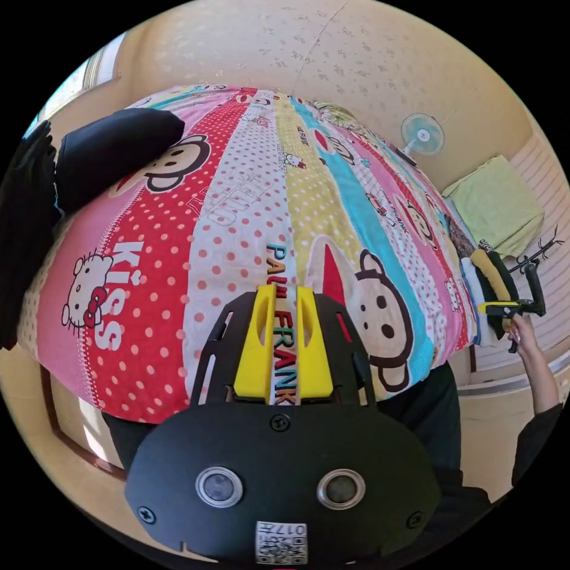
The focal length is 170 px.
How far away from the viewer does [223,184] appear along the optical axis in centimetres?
20.6

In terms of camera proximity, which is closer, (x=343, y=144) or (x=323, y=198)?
(x=323, y=198)

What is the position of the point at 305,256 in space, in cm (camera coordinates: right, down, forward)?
(2.3, -3.2, 18.8)

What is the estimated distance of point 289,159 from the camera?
0.963ft

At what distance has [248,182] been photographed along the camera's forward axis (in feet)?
0.720

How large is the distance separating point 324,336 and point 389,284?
199mm

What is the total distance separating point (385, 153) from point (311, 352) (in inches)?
47.35

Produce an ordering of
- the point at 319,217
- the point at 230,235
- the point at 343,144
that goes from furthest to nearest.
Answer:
the point at 343,144, the point at 319,217, the point at 230,235

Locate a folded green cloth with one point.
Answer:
(499, 204)

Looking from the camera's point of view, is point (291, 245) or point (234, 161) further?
point (234, 161)

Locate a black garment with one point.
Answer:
(110,152)

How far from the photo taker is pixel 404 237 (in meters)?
0.331

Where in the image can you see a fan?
(422, 133)

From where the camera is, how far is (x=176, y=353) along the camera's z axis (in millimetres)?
115

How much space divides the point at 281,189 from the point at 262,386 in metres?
0.252

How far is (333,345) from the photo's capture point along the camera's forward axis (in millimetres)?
78

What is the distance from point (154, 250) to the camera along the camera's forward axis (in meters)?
0.136

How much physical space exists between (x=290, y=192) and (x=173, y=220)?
0.556 feet

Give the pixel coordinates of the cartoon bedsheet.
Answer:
(237,206)

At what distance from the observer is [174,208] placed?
168 mm

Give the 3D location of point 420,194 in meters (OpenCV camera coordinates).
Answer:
(0.644, -0.440, 0.587)
